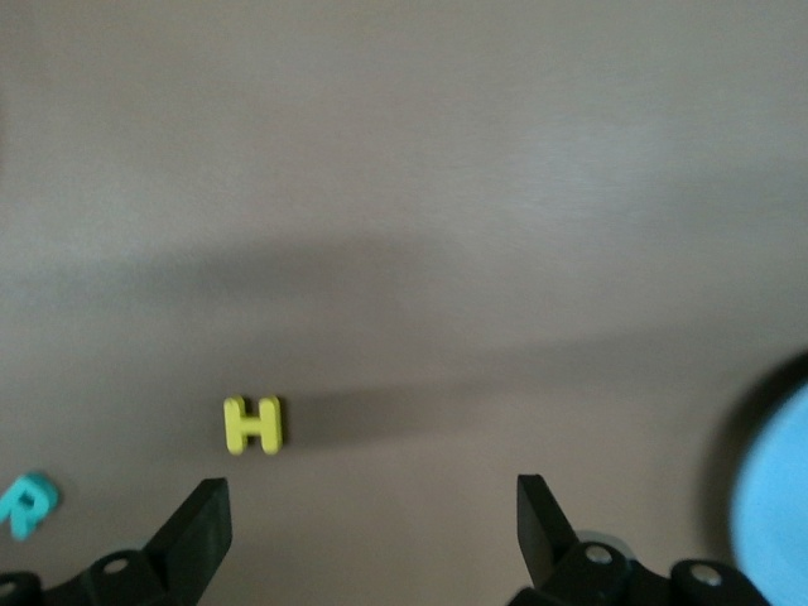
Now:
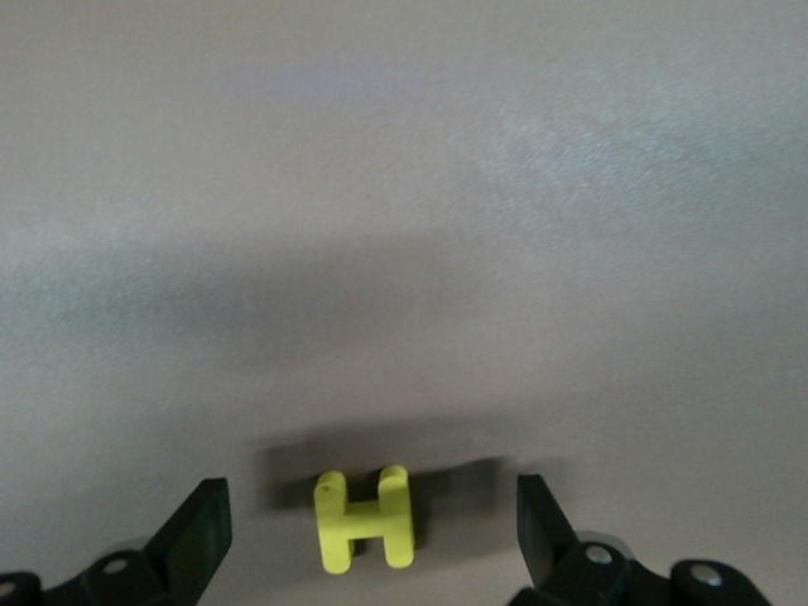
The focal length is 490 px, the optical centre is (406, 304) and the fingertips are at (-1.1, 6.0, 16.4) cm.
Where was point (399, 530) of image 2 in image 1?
[270, 432]
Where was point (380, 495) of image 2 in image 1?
[260, 410]
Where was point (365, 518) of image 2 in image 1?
[252, 422]
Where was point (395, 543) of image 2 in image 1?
[268, 440]
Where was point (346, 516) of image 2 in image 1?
[241, 420]
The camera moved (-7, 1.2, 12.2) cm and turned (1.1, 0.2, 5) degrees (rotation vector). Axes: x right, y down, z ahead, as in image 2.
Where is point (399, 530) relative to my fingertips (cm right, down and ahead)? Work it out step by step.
Same point in image 1: (270, 432)
Lens distortion: small
Without the rotation = (270, 432) rotated by (-1.1, -0.2, -5) degrees = (280, 454)
Shift in x = 280 − 399 = -119 px
Pixels from centre = 280 − 406 = -126 px
Depth = (focal length × move right − pixels from centre × move ahead) ÷ shift = (490 × (-7) − (-126) × 12.2) ÷ (-119) = (-3430 − (-1537.2)) ÷ (-119) = -1892.8 ÷ (-119) = 15.9 cm
Right of the camera = (x − centre x) × depth ÷ focal length = (399 − 406) × 15.9 ÷ 490 = -0.2 cm
Down from the camera = (y − centre y) × depth ÷ focal length = (530 − 304) × 15.9 ÷ 490 = 7.3 cm
Offset = (right, down, depth) − fingertips = (-0.2, 7.3, 15.9) − (-1.1, 6.0, 16.4) = (0.9, 1.3, -0.5) cm
Would closing now pinch that exact spot? maybe
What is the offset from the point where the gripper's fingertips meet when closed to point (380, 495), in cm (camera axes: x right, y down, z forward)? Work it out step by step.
Same point in image 1: (260, 410)
Lens distortion: small
Without the rotation = (260, 410) rotated by (-1.1, -0.2, -5) degrees = (268, 432)
Shift in x = 268 − 380 = -112 px
Pixels from centre = 268 − 406 = -138 px
Depth = (focal length × move right − pixels from centre × move ahead) ÷ shift = (490 × (-7) − (-138) × 12.2) ÷ (-112) = (-3430 − (-1683.6)) ÷ (-112) = -1746.4 ÷ (-112) = 15.6 cm
Right of the camera = (x − centre x) × depth ÷ focal length = (380 − 406) × 15.6 ÷ 490 = -0.8 cm
Down from the camera = (y − centre y) × depth ÷ focal length = (495 − 304) × 15.6 ÷ 490 = 6.1 cm
Offset = (right, down, depth) − fingertips = (-0.8, 6.1, 15.6) − (-1.1, 6.0, 16.4) = (0.3, 0.1, -0.8) cm
Would closing now pinch that exact spot? yes
